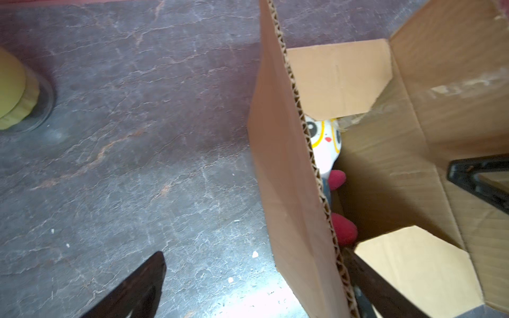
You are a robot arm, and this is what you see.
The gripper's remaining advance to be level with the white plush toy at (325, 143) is 15 cm.
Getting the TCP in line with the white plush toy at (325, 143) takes 9 cm to the right and 0 cm up.
